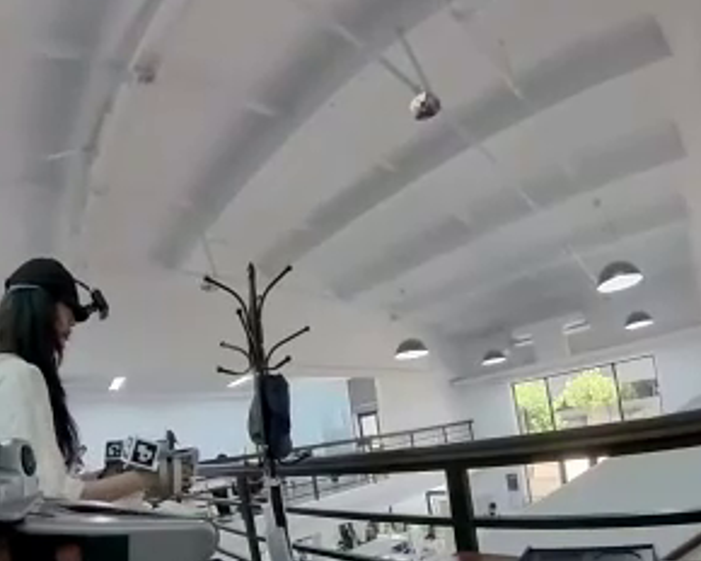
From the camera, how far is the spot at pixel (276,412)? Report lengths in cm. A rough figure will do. about 115cm
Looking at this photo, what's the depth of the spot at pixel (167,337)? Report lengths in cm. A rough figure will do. about 549cm
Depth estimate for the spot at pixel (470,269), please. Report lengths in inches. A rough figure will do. about 236in
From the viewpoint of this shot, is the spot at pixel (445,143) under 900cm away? yes
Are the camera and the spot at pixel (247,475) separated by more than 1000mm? yes
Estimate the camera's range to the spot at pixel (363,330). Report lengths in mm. about 6372mm
